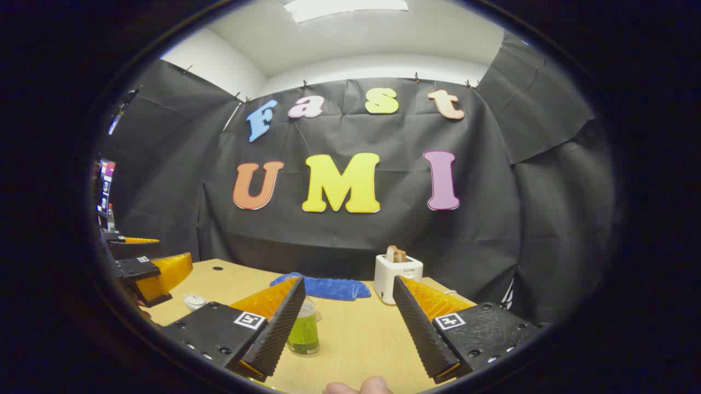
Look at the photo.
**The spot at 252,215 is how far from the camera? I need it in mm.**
The spot at 252,215 sits about 814 mm away.

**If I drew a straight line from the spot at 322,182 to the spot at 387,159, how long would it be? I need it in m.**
It comes to 0.328 m.

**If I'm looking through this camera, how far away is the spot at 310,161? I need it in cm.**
It's roughly 85.7 cm from the lens.

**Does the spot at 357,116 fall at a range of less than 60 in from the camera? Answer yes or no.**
Yes

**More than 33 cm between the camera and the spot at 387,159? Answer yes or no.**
Yes

